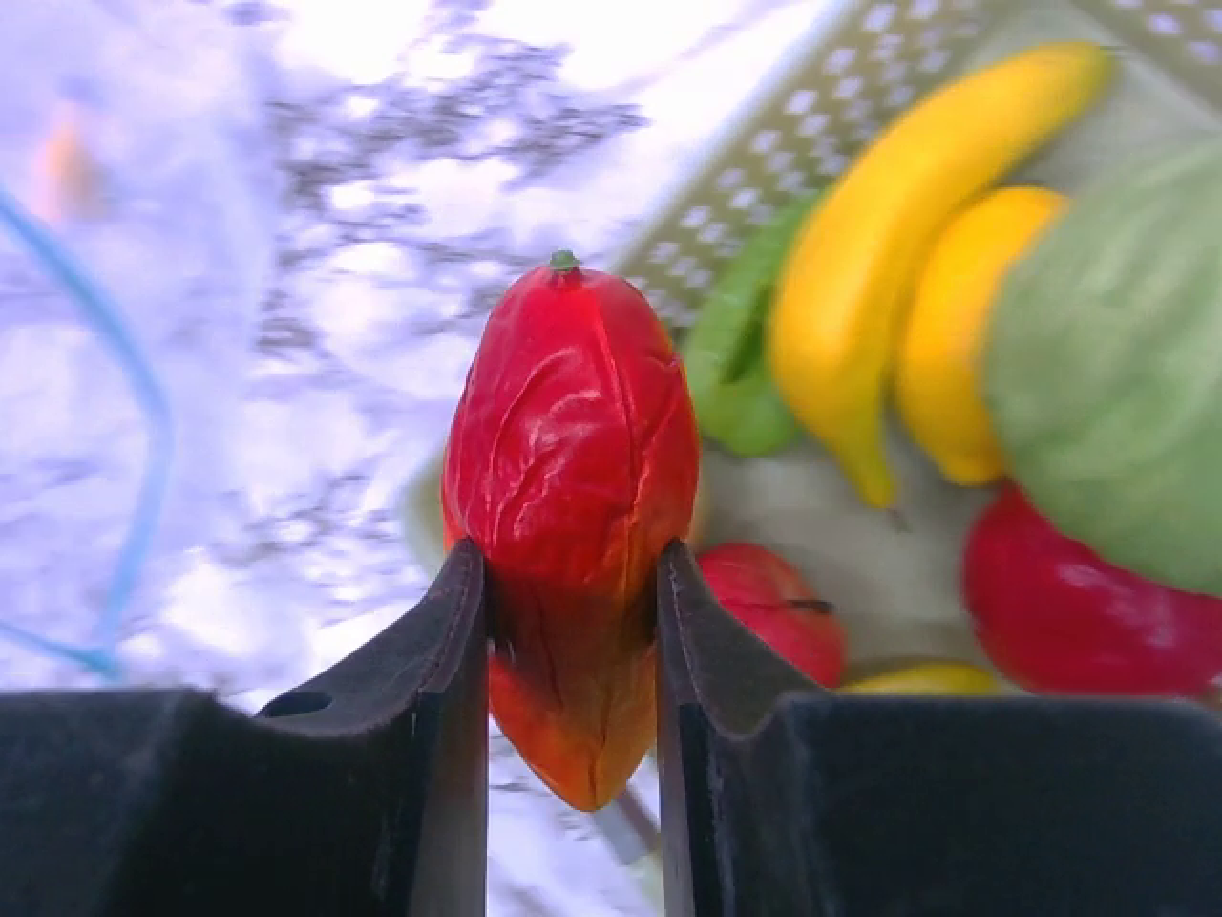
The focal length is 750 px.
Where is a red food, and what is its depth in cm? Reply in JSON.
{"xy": [569, 472], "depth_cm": 12.3}
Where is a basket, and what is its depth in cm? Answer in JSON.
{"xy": [871, 56], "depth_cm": 22.1}
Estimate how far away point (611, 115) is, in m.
0.324
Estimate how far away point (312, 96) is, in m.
0.401
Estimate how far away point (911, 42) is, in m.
0.228
